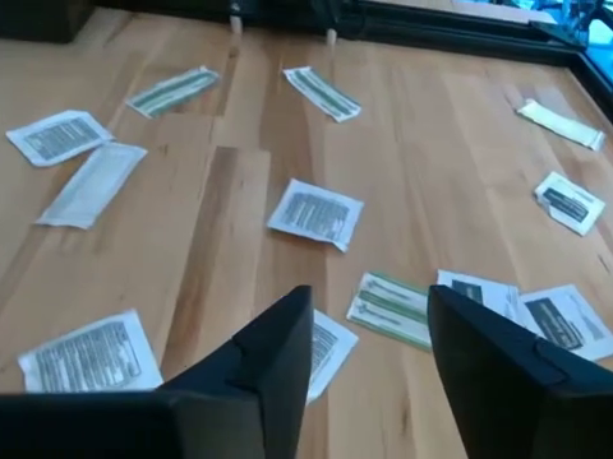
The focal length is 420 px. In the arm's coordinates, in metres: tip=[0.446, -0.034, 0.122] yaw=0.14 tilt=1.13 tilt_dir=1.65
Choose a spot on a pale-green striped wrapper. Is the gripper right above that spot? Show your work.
Pale-green striped wrapper: pixel (390, 307)
Spot straight below the gripper: (325, 452)
Gap right in the picture ≈ 0.038 m
Gap up in the picture ≈ 0.084 m
Picture right, in the arm's axes = (cos(yaw), sin(yaw)) = (cos(0.14), sin(0.14)) = (0.990, 0.140)
Picture up, in the arm's axes = (-sin(yaw), cos(yaw)) = (-0.140, 0.990)
Move = gap right · picture right + gap up · picture up = 0.038 · (0.990, 0.140) + 0.084 · (-0.140, 0.990) = (0.026, 0.088) m
Target = tip + move = (0.446, -0.034) + (0.026, 0.088) = (0.472, 0.054) m
Distance to move = √(0.026² + 0.088²) = 0.092 m
Lined up (within 0.02 m)? 0.092 ≥ 0.02, so no
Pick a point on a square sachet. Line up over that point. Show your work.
Square sachet: pixel (318, 212)
Spot straight below the gripper: (325, 452)
Gap right in the picture ≈ -0.010 m
Gap up in the picture ≈ 0.156 m
Picture right, in the arm's axes = (cos(yaw), sin(yaw)) = (cos(0.14), sin(0.14)) = (0.990, 0.140)
Picture up, in the arm's axes = (-sin(yaw), cos(yaw)) = (-0.140, 0.990)
Move = gap right · picture right + gap up · picture up = -0.010 · (0.990, 0.140) + 0.156 · (-0.140, 0.990) = (-0.032, 0.153) m
Target = tip + move = (0.446, -0.034) + (-0.032, 0.153) = (0.414, 0.119) m
Distance to move = √((-0.032)² + 0.153²) = 0.156 m
Lined up before moving (within 0.02 m)? 0.156 ≥ 0.02, so no
